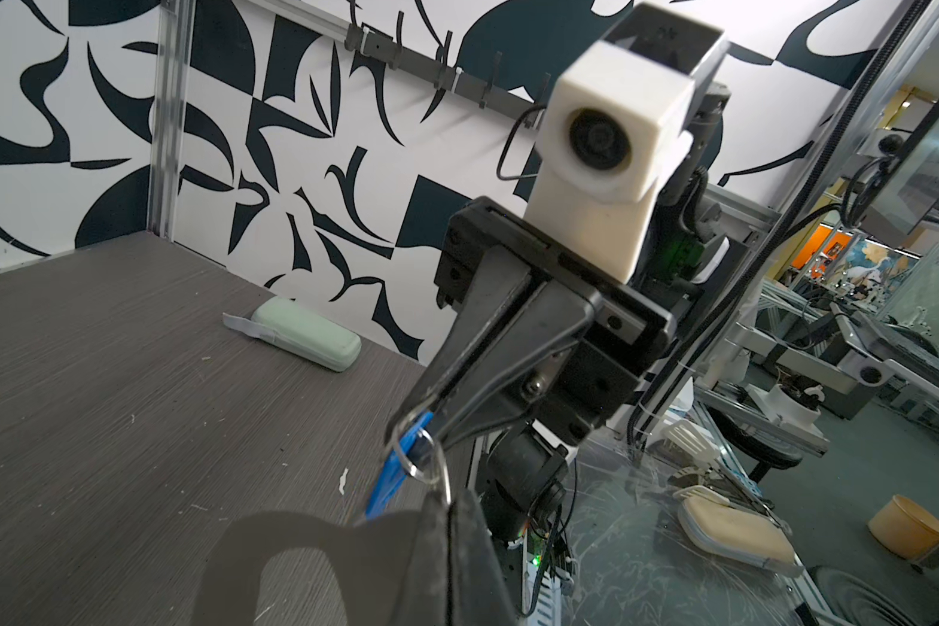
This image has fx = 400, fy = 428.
1. The pale green case at (283, 324) is the target. Does the blue-tagged key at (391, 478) need to go farther from the camera or closer to it to reach it? Answer with one word.
Options: farther | closer
farther
2. Does the width of the pale green case at (283, 324) exceed 20 cm?
Options: Yes | No
No
